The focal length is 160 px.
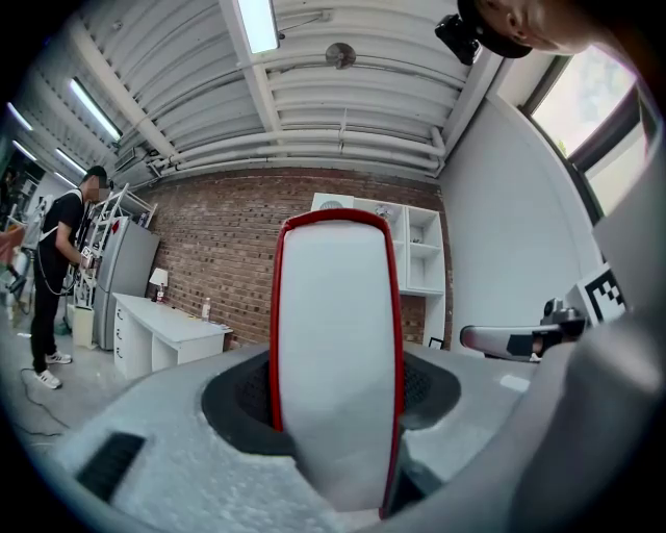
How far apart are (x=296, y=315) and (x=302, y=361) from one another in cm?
2.3

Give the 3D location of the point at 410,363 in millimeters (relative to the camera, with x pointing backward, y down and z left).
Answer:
(-71, 54, -42)

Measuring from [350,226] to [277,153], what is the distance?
1.927 m

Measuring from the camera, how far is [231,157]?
4.660ft

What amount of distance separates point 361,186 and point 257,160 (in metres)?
1.205

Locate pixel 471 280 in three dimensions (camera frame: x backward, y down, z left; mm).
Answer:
(-1053, 136, -1155)

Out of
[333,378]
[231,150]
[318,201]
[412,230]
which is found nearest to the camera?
[333,378]

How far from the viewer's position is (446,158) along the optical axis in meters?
1.378

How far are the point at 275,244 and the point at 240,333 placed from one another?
856 mm

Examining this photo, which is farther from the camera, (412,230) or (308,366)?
(412,230)

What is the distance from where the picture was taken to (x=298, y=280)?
0.263ft

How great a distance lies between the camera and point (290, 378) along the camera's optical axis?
0.220ft

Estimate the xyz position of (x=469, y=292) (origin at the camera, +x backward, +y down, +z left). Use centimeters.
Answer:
(-105.8, 23.3, -114.2)

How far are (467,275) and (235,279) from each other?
206.7 cm

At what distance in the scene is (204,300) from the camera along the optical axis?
1.263 metres

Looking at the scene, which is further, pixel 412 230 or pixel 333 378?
pixel 412 230

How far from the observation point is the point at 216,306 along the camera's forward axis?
1.247 meters

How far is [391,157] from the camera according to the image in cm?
128.7

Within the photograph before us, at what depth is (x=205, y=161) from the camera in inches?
56.33

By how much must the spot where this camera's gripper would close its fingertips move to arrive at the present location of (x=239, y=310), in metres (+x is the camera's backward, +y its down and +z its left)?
(-1.124, 0.357, 0.828)

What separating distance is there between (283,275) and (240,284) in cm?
146.9

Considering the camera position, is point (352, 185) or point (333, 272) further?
point (352, 185)

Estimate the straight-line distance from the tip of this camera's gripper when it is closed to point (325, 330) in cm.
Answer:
4.4

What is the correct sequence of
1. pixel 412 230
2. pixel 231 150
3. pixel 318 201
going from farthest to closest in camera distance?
pixel 231 150, pixel 412 230, pixel 318 201

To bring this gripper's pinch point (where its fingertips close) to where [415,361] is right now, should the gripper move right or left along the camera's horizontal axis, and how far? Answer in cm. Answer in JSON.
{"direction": "right", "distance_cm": 3.5}

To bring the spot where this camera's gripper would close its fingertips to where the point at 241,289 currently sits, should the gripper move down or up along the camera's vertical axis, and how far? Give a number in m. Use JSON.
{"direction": "down", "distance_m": 0.177}

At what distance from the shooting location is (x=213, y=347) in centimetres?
96.7
